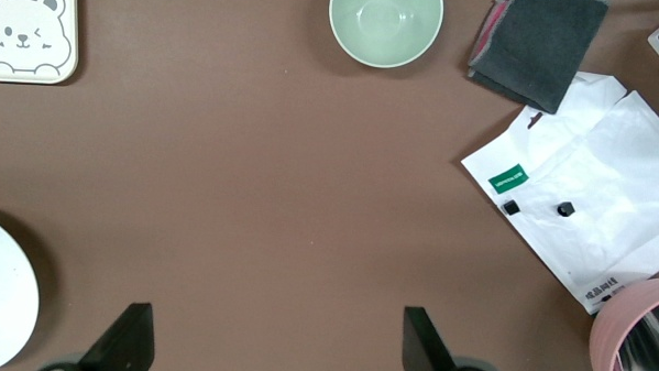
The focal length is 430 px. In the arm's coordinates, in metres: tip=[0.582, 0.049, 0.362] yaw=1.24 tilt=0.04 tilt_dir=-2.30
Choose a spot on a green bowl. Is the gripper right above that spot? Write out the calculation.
Green bowl: at (386, 4)
Going straight down, the gripper lands at: (308, 179)
Gap right in the image ≈ 0.092 m
Gap up in the image ≈ 0.205 m
Image right, in the arm's axes = (cos(yaw), sin(yaw)) = (cos(1.24), sin(1.24)) = (0.325, 0.946)
Image up, in the arm's axes = (-sin(yaw), cos(yaw)) = (-0.946, 0.325)
Move = gap right × image right + gap up × image up = 0.092 × (0.325, 0.946) + 0.205 × (-0.946, 0.325) = (-0.164, 0.154) m
New position = tip + move = (0.582, 0.049) + (-0.164, 0.154) = (0.418, 0.203) m
Distance to move = √((-0.164)² + 0.154²) = 0.225 m
Lined up (within 0.02 m)? 0.225 ≥ 0.02, so no
